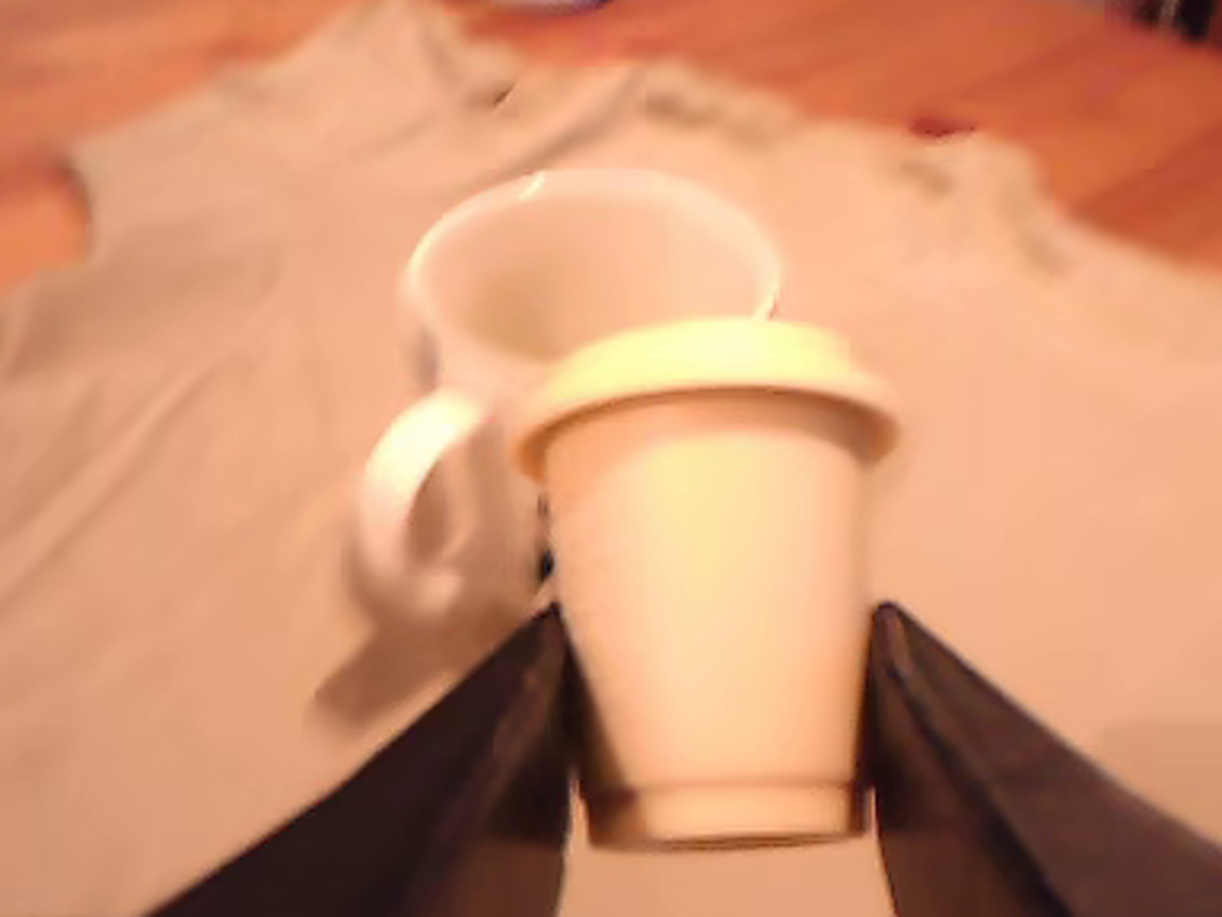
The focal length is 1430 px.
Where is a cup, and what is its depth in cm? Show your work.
Location: (698, 450)
Endpoints: (706, 323), (706, 842)
Apparent span = 842 - 323 = 519 px
Actual span ≈ 4.2 cm
Distance = focal length · actual span / apparent span = 1430 · 4.2 / 519 = 11.6 cm
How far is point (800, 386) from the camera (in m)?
0.119
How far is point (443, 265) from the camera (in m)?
0.327
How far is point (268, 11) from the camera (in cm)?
64.1
